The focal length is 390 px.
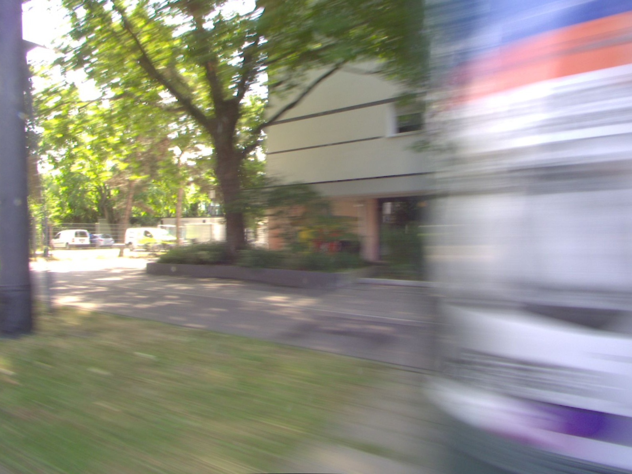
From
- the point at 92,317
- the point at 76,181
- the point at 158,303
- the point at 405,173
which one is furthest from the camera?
the point at 76,181

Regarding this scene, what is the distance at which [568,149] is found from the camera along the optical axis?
1.70m

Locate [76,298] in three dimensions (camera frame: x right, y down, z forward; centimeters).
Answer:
(-504, 124, 784)

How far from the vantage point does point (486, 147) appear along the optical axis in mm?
1968

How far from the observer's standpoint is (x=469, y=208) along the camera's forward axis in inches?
82.9

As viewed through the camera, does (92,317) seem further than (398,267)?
No

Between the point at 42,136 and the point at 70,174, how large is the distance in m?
39.8

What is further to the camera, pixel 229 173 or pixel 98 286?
pixel 229 173

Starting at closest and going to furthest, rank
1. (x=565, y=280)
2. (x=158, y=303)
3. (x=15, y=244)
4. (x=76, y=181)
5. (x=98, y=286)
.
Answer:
(x=565, y=280) < (x=15, y=244) < (x=158, y=303) < (x=98, y=286) < (x=76, y=181)

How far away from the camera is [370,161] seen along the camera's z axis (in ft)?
51.9

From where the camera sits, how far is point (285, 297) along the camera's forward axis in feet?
25.3

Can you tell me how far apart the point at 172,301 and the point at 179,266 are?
13.8ft

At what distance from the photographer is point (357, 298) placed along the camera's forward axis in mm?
7584

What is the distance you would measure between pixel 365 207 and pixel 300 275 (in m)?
7.39

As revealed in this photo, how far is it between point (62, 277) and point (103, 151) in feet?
18.6

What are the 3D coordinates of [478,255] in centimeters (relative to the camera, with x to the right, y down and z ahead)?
(82, 9, 202)

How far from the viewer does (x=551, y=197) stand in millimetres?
1730

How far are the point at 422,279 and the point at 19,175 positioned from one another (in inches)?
317

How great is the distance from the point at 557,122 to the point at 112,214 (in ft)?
166

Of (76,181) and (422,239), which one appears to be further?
(76,181)

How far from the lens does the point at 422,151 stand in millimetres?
9429

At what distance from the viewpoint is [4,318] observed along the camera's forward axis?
5.12m

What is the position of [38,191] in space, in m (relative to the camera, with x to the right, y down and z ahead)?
(-4.83, -0.77, 6.49)
